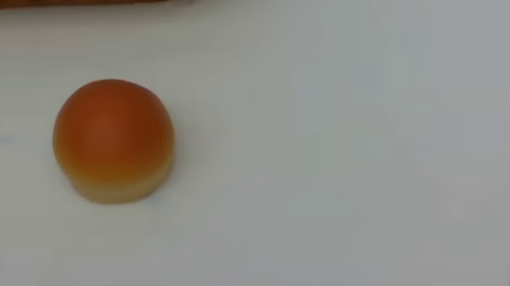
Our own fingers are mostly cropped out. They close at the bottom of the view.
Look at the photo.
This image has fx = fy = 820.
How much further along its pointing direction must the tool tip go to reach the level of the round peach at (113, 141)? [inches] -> Approx. 10.4 inches.
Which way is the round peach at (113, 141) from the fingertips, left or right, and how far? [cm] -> 2.8 centimetres to the left.
